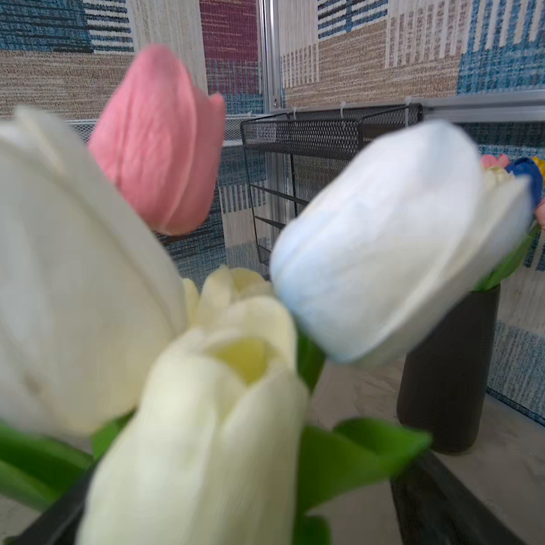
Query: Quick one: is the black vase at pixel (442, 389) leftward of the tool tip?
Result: No.
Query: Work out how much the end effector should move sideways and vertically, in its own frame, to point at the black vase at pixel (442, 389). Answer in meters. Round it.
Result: Right 0.21 meters, down 0.19 meters.
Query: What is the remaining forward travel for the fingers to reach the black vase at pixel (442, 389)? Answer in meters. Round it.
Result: 0.21 meters.
